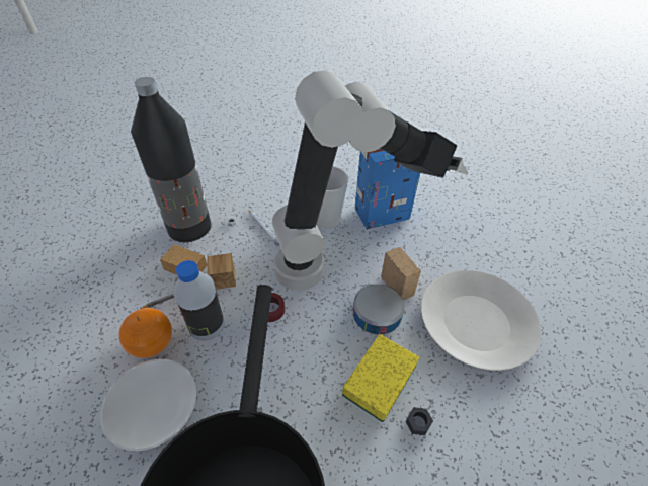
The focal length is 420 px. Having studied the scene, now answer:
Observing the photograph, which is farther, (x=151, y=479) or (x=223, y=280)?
(x=223, y=280)

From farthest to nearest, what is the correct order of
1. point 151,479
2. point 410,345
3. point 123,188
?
point 123,188 → point 410,345 → point 151,479

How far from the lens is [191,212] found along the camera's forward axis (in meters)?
0.791

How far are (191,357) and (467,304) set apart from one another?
1.552 feet

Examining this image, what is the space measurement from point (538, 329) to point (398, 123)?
0.403 m

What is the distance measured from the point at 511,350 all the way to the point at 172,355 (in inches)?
21.30

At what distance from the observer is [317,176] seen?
0.608 meters

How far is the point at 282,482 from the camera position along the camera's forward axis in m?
0.550

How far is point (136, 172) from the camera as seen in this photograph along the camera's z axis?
0.984m

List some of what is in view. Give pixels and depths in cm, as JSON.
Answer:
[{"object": "can", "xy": [378, 309], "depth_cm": 69.7}, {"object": "bottle", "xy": [169, 164], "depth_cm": 70.2}, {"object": "box", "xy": [384, 189], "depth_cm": 80.3}]

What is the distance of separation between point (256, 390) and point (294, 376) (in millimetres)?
142

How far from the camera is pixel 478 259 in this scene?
0.820 metres

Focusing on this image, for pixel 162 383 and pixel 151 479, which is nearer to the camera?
pixel 151 479

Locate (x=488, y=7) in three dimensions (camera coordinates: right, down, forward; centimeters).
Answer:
(68.3, -97.7, 175.7)

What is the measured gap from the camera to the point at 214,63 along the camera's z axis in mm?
1371

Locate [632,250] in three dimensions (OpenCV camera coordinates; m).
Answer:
(0.614, 0.015, 0.842)

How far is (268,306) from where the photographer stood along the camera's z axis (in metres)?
0.580

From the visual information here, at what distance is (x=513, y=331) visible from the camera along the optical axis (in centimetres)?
70.6
